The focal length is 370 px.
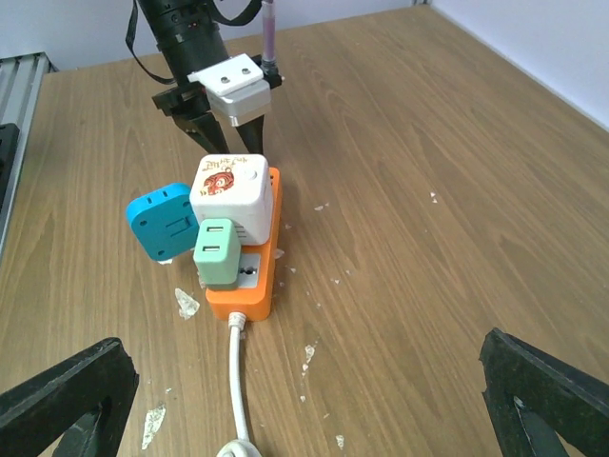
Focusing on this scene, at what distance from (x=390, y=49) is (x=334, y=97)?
6.74 inches

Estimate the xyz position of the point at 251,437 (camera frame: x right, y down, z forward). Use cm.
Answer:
(-3.8, 14.6, 26.1)

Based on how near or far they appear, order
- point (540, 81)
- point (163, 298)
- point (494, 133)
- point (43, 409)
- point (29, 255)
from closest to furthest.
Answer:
1. point (43, 409)
2. point (163, 298)
3. point (29, 255)
4. point (494, 133)
5. point (540, 81)

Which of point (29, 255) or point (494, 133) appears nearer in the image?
point (29, 255)

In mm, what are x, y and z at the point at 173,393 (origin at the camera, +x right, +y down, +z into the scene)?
(-100, 124, 281)

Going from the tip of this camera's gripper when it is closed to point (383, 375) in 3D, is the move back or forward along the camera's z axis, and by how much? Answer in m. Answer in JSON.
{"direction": "forward", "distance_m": 0.189}

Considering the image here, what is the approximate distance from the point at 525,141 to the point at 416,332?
0.988ft

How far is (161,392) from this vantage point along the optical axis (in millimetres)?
282

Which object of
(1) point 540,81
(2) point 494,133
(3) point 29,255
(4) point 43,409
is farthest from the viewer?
(1) point 540,81

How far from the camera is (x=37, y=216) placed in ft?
1.317

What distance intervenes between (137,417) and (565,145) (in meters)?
0.529

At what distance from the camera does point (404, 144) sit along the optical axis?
0.456m

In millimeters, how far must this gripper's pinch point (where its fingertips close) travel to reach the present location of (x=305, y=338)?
217

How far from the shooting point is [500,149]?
445 mm

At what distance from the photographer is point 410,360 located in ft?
0.955

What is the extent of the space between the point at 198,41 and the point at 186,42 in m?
0.011

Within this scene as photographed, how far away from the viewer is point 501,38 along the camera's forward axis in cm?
61.1

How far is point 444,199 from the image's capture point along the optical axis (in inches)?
15.61

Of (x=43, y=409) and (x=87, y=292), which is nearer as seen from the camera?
(x=43, y=409)

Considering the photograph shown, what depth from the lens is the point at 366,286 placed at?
1.097 ft

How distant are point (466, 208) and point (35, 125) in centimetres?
56.9

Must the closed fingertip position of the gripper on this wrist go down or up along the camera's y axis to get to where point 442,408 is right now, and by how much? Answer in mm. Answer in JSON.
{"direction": "down", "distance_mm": 97}

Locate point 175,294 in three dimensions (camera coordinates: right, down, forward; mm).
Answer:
(-118, 58, 335)

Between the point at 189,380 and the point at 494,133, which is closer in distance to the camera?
the point at 189,380

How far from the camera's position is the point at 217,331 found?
311mm

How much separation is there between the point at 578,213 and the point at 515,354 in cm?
38.2

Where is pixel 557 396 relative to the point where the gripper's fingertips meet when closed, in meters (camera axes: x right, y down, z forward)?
(0.045, -0.003, -0.029)
